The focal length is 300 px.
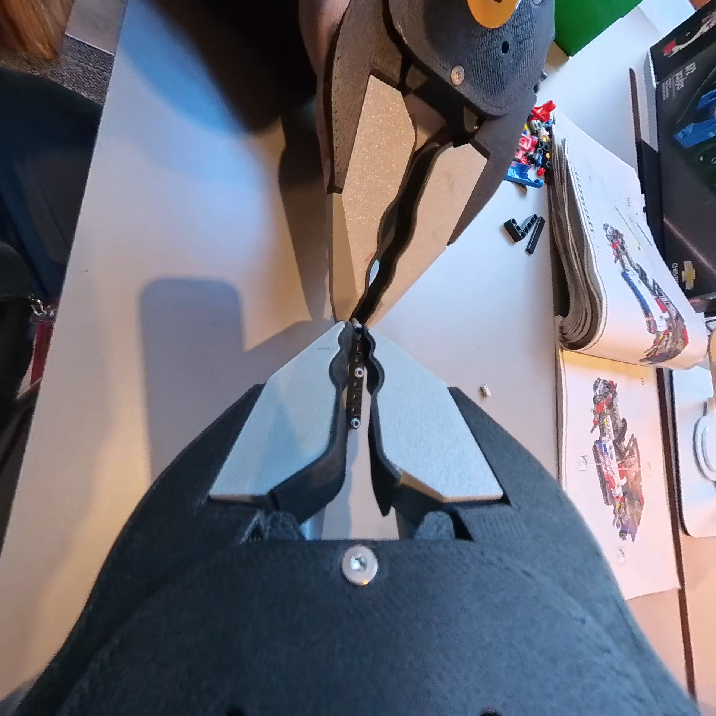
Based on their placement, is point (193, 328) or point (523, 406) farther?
point (523, 406)

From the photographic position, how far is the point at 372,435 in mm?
85

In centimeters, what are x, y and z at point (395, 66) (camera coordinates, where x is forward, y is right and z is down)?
(11.2, 1.4, -10.9)

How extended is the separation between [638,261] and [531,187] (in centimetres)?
15.0

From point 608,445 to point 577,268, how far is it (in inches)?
7.26

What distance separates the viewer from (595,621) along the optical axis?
0.045 metres

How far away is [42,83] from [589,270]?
49.8cm

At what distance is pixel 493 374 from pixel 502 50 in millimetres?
204

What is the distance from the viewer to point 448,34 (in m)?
0.110

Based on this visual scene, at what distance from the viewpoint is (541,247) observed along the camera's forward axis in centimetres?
31.0

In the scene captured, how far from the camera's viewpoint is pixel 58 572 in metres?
0.128

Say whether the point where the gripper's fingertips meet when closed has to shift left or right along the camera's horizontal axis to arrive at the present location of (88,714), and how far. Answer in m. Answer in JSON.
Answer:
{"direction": "left", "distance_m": 0.032}

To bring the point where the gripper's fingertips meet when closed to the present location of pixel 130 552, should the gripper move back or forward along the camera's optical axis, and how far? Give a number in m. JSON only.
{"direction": "back", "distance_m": 0.098}

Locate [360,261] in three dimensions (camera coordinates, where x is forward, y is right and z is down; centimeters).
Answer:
(13.7, 0.1, -4.4)

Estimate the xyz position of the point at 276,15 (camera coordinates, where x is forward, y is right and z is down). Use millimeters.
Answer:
(188, -51, -214)

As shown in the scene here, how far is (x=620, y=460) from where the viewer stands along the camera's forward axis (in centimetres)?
32.0

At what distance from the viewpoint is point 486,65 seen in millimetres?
119

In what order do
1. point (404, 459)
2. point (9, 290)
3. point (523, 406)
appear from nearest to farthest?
point (404, 459) < point (9, 290) < point (523, 406)

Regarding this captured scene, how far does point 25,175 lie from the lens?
218 millimetres

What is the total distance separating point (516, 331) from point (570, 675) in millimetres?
274

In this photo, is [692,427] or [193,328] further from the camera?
[692,427]

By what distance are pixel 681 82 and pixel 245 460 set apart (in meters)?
0.790

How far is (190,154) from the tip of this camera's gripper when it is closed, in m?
0.142

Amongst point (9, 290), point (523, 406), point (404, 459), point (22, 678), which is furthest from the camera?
point (523, 406)

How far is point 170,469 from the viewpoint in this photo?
0.070 metres

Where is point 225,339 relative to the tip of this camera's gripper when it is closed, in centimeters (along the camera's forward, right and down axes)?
(1.6, -7.4, 0.4)

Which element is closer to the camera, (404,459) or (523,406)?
(404,459)
